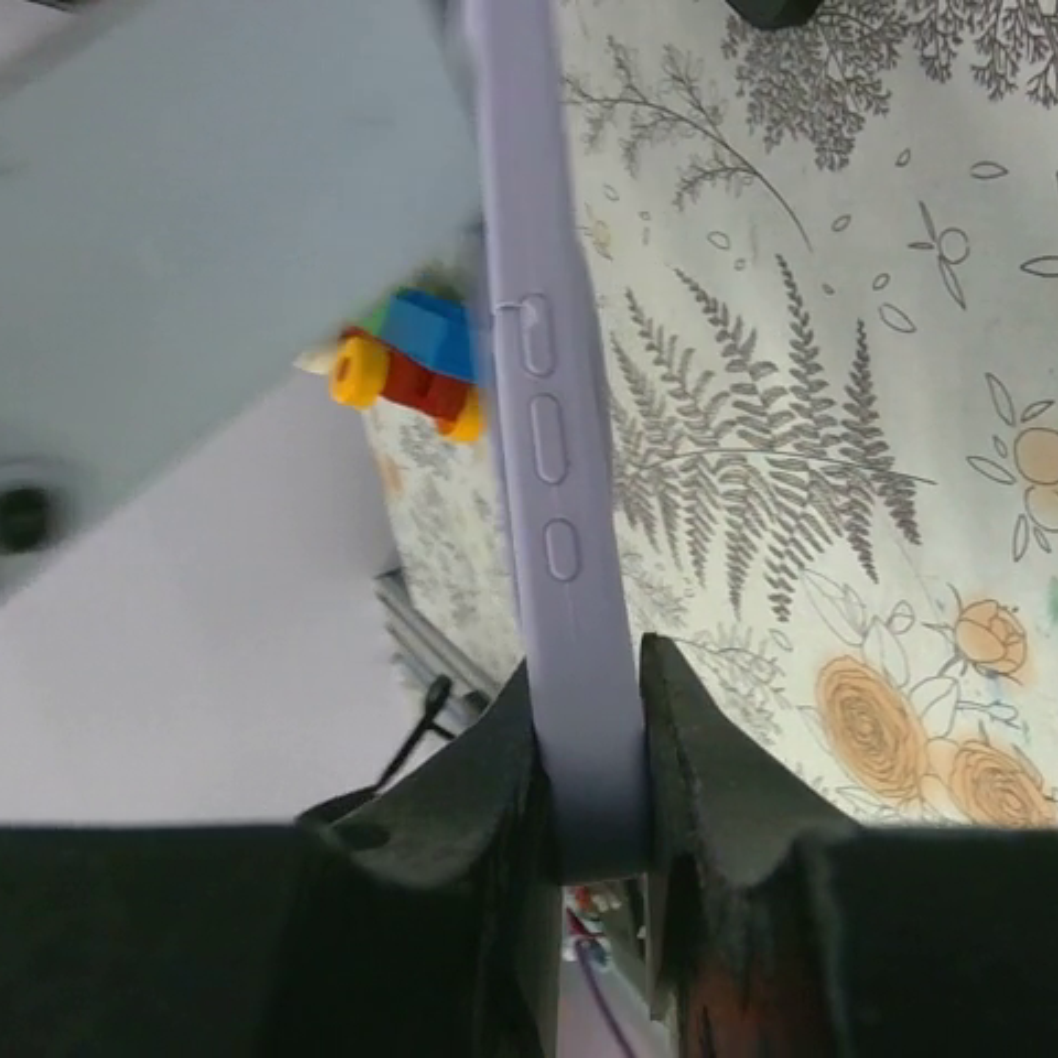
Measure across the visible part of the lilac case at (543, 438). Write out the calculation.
Real size ~ 1.4 cm
Opposite edges: (498, 443), (610, 431)
Apparent size = sqrt((610 - 498)**2 + (443 - 431)**2) = 113 px
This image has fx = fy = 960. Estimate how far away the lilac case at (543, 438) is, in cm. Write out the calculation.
Distance = focal length * real size / apparent size = 960 * 1.4 / 113 = 11.9 cm
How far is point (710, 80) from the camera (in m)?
0.216
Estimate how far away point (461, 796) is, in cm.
8.5
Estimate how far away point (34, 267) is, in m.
0.149
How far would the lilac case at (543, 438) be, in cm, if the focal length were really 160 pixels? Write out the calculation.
Distance = focal length * real size / apparent size = 160 * 1.4 / 113 = 2.0 cm
